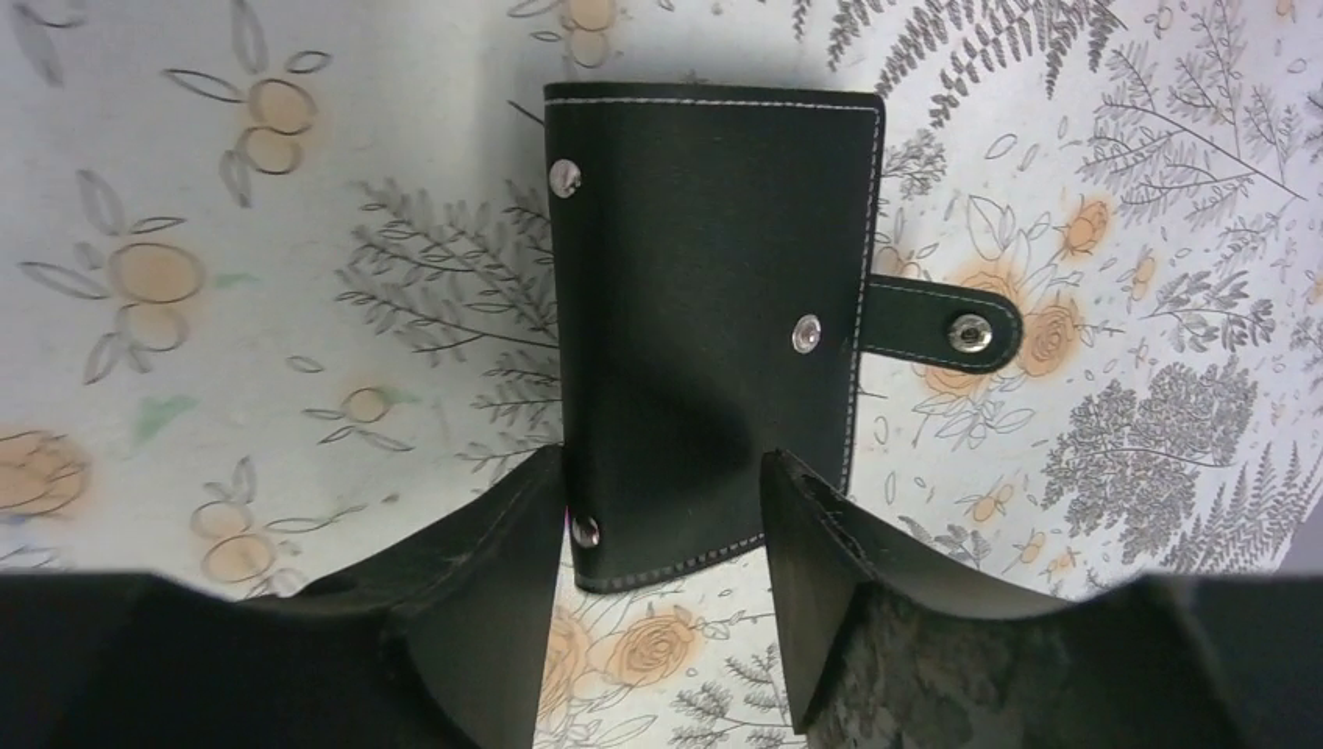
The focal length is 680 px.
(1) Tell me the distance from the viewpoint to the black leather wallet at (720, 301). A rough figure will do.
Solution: It's 141 mm away.
